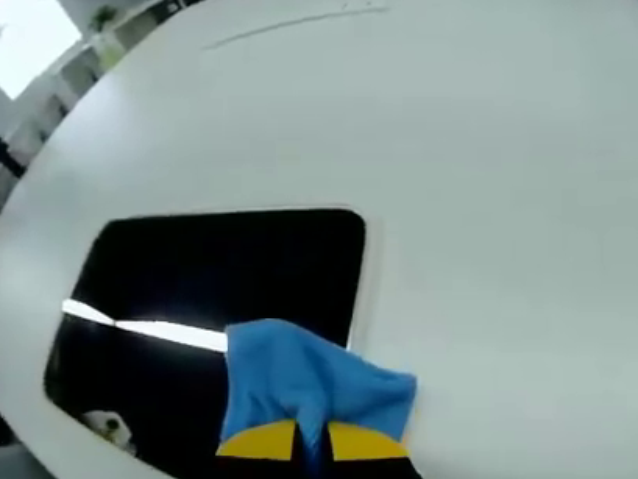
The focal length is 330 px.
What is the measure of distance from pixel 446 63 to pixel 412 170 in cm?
15.0

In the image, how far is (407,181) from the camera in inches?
7.42

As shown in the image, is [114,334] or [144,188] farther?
[144,188]

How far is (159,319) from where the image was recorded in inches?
6.82

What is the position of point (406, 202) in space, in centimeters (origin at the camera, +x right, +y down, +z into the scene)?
(4.9, -2.2, 18.1)

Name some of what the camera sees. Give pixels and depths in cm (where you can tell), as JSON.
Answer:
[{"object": "white table", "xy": [528, 177], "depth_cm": 17.0}, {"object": "mirror", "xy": [209, 290]}]

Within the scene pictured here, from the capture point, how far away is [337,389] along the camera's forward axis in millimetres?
107

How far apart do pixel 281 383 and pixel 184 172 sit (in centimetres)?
20.7

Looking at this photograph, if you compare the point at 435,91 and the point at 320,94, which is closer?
the point at 435,91

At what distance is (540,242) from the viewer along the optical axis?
146 millimetres

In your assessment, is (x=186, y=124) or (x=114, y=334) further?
(x=186, y=124)

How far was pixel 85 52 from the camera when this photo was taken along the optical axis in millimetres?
3173

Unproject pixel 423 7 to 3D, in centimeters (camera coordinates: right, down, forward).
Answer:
(14.9, -32.4, 35.5)

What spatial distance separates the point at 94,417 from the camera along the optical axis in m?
0.15

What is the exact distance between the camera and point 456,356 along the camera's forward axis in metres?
0.13

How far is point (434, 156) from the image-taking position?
19.5cm

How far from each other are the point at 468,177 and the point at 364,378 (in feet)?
0.44

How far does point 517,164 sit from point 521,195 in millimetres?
26
